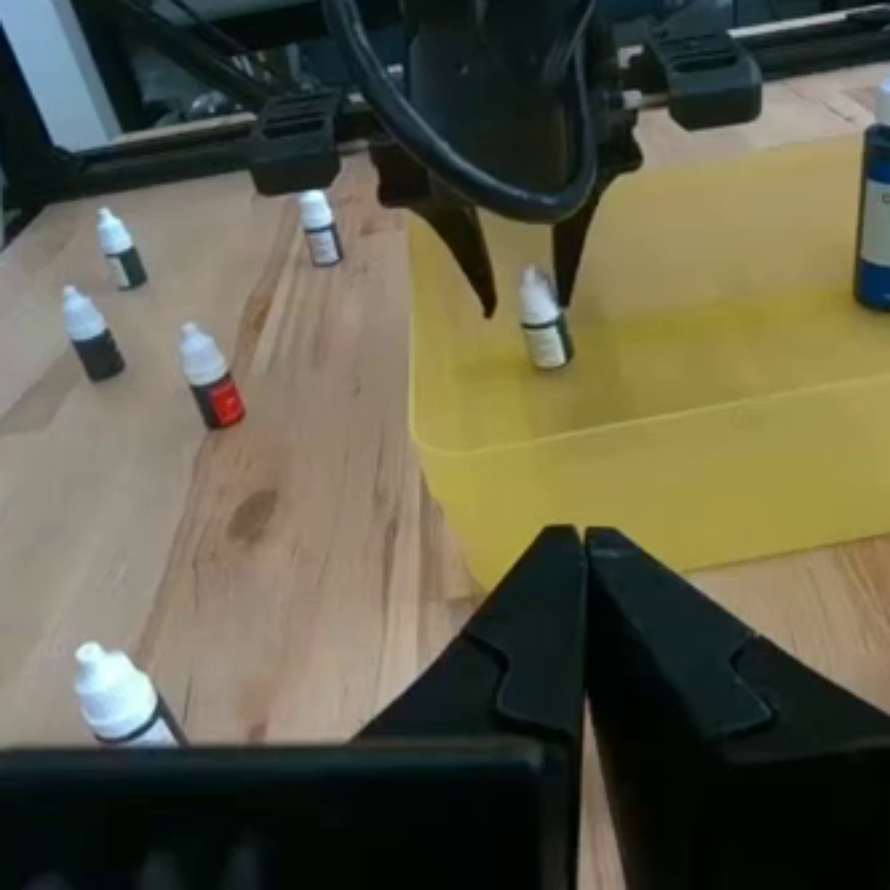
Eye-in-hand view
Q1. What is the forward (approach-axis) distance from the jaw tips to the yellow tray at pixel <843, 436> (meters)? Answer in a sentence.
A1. Only counting the approach direction, the yellow tray at pixel <843, 436> is forward of the fingertip plane by 0.134 meters.

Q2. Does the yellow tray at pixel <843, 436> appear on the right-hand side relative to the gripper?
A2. yes

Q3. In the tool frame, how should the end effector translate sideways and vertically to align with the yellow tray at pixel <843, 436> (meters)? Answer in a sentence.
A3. The alignment correction needed for the yellow tray at pixel <843, 436> in the end effector's frame is 0.088 meters right and 0.038 meters down.

